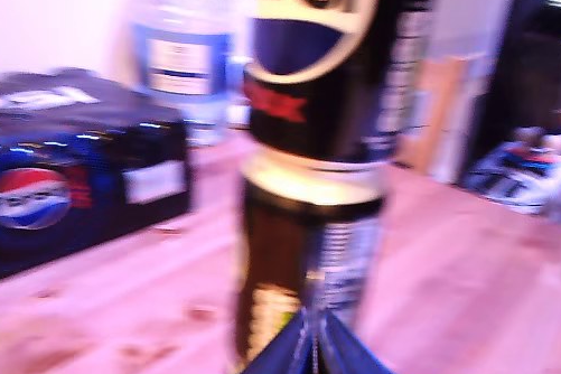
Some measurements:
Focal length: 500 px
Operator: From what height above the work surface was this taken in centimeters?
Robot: 30.2
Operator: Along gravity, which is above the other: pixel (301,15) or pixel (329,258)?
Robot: pixel (301,15)
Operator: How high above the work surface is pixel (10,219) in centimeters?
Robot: 5.9
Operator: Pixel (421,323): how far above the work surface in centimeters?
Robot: 0.0
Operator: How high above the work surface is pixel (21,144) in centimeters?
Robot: 11.9
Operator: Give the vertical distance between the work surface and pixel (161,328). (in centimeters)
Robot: 0.0
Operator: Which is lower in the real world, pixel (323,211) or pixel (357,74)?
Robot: pixel (323,211)
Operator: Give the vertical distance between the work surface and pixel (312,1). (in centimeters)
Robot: 28.7
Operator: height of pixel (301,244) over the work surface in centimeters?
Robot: 20.1
